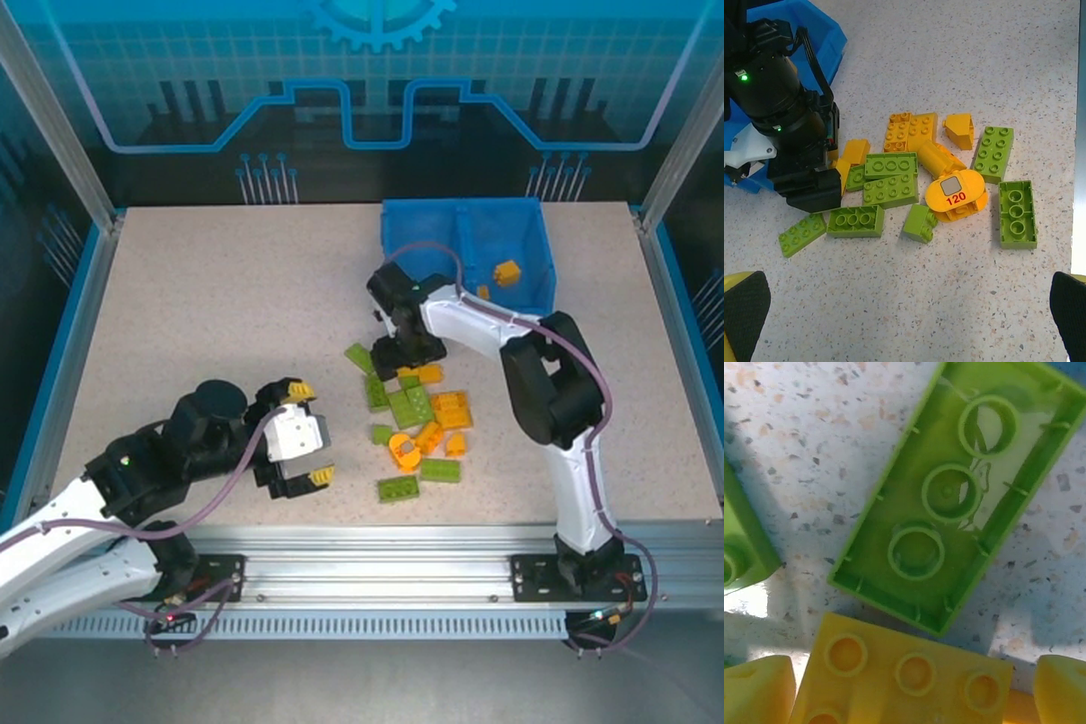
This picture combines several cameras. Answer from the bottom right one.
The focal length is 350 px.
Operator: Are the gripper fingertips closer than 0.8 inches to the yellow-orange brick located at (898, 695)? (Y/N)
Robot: Y
